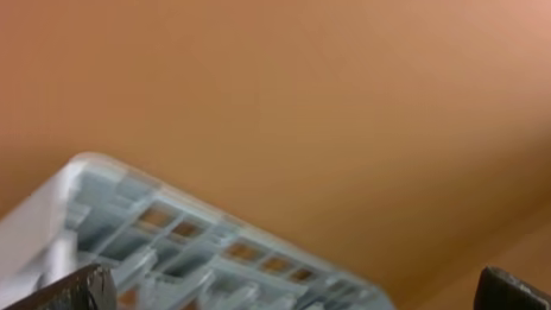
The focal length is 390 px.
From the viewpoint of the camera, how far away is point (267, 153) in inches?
12.98

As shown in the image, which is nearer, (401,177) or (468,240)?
(401,177)

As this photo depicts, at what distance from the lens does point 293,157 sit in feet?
1.12

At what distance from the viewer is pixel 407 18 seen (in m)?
0.28

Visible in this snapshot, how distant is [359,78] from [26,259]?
24.5 centimetres

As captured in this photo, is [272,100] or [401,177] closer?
[272,100]

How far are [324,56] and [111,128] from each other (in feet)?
0.52

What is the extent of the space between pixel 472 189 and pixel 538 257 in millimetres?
220

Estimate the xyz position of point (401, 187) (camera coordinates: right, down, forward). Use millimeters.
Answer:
(142, 36, 425)

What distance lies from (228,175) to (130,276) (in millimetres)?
109

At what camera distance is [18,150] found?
26.1 centimetres

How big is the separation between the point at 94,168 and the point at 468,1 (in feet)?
0.96

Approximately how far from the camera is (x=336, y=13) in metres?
0.26

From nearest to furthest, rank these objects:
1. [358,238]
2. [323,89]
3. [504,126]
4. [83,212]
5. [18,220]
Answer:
[18,220], [83,212], [323,89], [504,126], [358,238]

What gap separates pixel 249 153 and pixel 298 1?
13.1cm

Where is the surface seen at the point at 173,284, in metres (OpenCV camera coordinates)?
(-0.086, 0.110, 0.336)

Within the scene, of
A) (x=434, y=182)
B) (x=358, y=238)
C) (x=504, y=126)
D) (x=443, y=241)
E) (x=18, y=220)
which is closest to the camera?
(x=18, y=220)

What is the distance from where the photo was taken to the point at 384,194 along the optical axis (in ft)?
1.39

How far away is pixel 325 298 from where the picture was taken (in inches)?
19.42

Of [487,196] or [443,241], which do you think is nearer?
[487,196]

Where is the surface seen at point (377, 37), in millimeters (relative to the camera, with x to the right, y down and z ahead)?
(76, -87, 280)

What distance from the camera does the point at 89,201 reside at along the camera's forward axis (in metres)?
0.27

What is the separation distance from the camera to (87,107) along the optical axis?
255 millimetres
